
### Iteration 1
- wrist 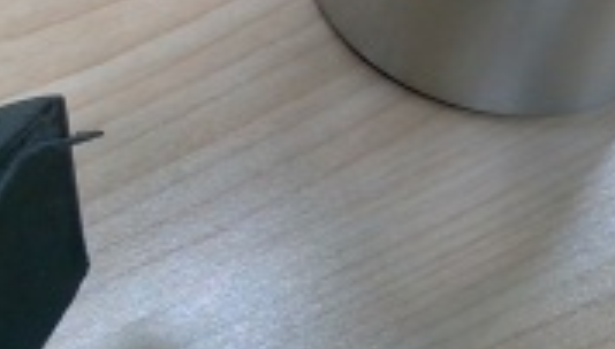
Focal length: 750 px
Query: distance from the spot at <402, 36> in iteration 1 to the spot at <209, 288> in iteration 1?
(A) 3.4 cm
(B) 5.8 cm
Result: (B) 5.8 cm
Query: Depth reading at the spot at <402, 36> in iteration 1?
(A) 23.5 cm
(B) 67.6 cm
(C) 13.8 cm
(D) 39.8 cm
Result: (C) 13.8 cm

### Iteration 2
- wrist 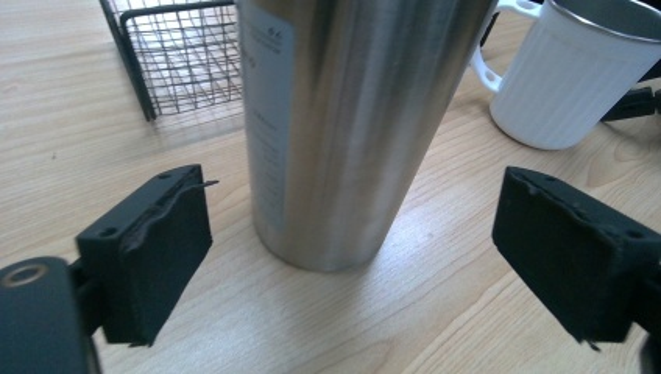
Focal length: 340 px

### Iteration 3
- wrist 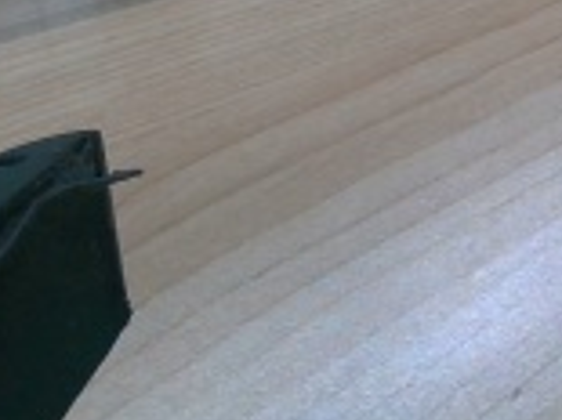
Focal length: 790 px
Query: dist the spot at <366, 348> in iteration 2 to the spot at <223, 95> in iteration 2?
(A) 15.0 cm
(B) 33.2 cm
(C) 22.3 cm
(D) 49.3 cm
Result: (C) 22.3 cm
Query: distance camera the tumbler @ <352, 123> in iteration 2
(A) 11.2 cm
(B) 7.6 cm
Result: (A) 11.2 cm
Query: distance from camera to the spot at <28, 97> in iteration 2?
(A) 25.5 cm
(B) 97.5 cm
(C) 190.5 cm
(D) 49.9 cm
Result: (A) 25.5 cm
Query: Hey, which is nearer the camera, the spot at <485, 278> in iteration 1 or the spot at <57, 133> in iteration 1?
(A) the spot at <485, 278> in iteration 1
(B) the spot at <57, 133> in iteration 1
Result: (B) the spot at <57, 133> in iteration 1
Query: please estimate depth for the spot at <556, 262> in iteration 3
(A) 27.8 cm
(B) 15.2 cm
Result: (B) 15.2 cm
